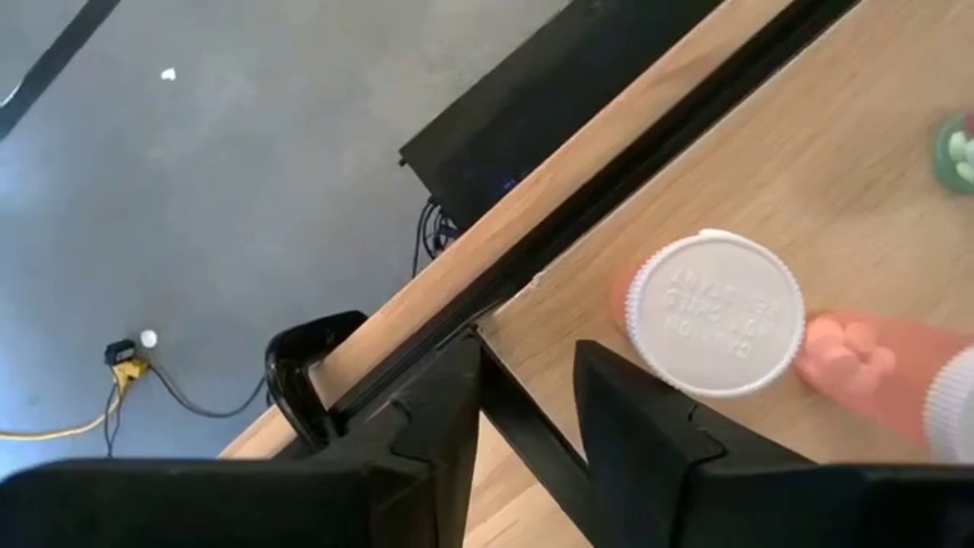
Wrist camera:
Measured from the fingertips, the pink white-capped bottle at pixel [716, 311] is 3.9 cm away.
